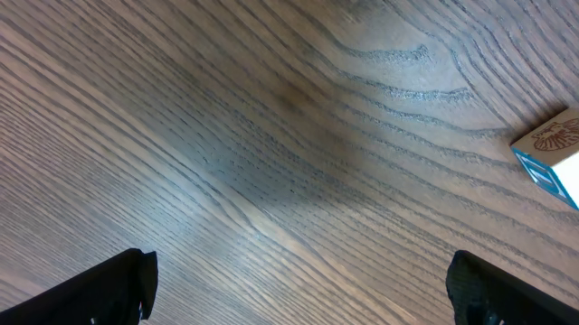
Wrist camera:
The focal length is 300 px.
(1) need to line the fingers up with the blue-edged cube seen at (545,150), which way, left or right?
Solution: right
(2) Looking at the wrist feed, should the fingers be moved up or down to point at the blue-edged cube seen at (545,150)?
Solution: up
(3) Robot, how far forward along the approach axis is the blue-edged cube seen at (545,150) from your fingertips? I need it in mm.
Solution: 48
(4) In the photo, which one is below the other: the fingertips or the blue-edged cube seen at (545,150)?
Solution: the fingertips
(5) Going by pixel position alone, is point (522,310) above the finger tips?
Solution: no
